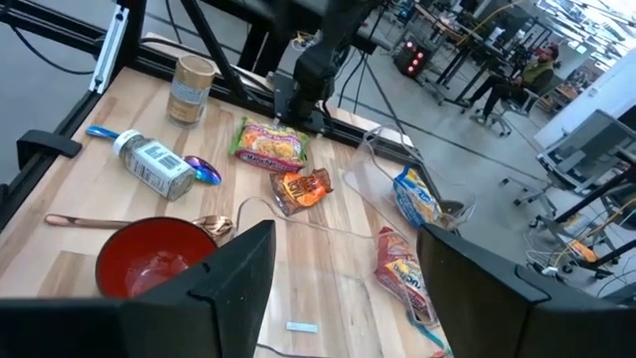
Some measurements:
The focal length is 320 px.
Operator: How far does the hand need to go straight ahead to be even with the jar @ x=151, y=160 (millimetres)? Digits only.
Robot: 314
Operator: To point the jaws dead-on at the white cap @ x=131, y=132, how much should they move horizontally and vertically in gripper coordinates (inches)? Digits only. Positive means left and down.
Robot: (+10.6, +1.5)
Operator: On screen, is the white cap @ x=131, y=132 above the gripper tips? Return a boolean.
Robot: True
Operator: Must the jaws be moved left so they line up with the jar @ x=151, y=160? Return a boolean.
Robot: True
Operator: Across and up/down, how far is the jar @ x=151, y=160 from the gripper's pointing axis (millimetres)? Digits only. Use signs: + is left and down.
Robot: (+233, +70)
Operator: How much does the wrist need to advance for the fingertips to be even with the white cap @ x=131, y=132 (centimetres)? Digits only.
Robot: 34.0
